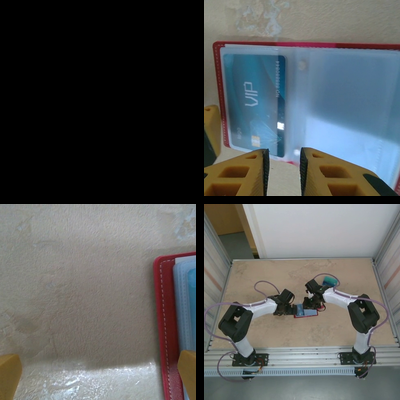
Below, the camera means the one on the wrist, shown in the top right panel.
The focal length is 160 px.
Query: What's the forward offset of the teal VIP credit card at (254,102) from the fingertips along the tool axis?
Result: about 5.0 cm
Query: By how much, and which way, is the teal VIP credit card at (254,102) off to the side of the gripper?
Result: 2.6 cm left
